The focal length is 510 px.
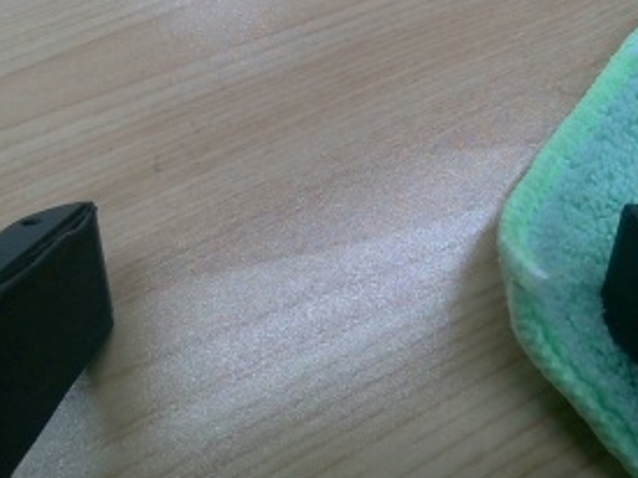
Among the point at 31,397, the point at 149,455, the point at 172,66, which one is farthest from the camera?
the point at 172,66

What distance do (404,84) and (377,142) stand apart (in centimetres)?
1.8

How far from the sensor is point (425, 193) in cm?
10.6

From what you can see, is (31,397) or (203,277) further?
(203,277)

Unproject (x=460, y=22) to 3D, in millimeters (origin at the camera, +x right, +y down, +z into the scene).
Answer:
(35, -54, 124)

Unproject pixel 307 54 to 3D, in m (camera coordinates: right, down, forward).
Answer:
(-0.003, -0.044, 0.120)

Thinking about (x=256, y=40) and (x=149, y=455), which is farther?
(x=256, y=40)

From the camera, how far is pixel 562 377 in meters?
0.082

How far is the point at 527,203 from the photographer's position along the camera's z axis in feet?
0.305

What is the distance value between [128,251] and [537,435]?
84 mm

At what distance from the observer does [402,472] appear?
8.6 centimetres

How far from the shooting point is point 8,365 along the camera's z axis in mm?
62

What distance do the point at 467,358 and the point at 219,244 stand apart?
0.053 meters

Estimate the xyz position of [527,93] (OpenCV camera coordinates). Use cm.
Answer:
(4.9, -3.4, 11.6)

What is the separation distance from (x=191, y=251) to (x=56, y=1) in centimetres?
7.8

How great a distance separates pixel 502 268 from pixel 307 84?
60 millimetres

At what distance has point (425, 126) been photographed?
112mm

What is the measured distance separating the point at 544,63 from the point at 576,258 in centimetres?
5.5

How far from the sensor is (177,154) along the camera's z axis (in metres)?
0.109

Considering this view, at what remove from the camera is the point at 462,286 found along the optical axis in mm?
99

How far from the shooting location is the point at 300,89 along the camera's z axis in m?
0.116

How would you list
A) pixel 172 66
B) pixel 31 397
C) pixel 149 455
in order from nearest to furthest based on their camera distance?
pixel 31 397, pixel 149 455, pixel 172 66

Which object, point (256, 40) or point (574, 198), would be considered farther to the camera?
point (256, 40)
